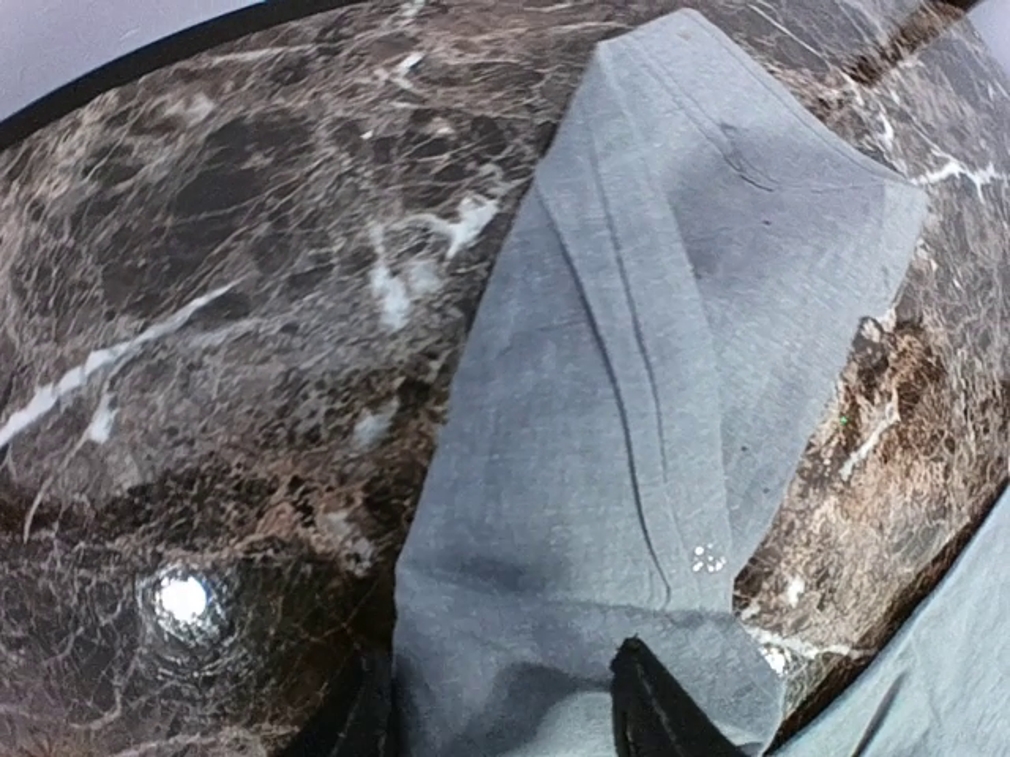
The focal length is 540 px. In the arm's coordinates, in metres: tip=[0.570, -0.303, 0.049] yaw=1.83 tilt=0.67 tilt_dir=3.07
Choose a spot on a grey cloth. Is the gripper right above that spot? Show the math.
Grey cloth: pixel (703, 245)
Spot straight below the gripper: (498, 660)
Offset right in the image ~ 0.062 m
Offset up in the image ~ 0.097 m
Image right, in the arm's axes = (cos(yaw), sin(yaw)) = (cos(1.83), sin(1.83)) = (-0.256, 0.967)
Image up, in the arm's axes = (-sin(yaw), cos(yaw)) = (-0.967, -0.256)
Move = offset right * image right + offset up * image up = 0.062 * (-0.256, 0.967) + 0.097 * (-0.967, -0.256) = (-0.110, 0.035) m
Target = tip + move = (0.570, -0.303) + (-0.110, 0.035) = (0.460, -0.268) m
Length of the move = sqrt((-0.110)**2 + 0.035**2) = 0.115 m
Lined up (within 0.02 m)? 0.115 >= 0.02, so no
